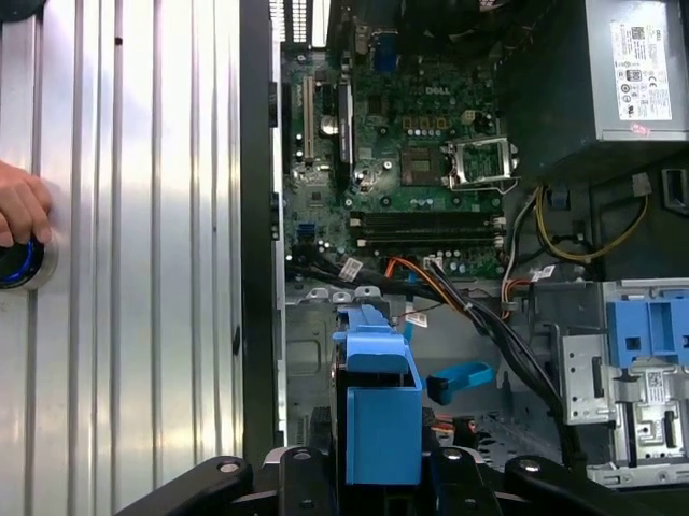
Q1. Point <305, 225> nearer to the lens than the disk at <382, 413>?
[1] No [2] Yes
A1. [1] No

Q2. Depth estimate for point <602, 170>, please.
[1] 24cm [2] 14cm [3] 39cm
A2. [3] 39cm

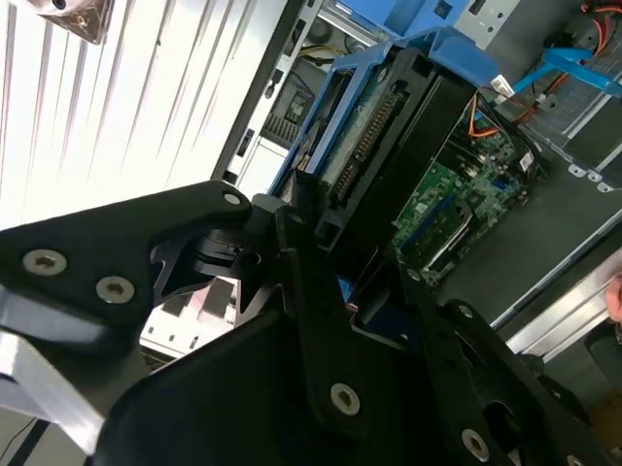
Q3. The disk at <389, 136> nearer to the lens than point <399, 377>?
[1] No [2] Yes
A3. [1] No

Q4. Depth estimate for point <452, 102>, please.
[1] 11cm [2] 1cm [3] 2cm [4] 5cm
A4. [1] 11cm

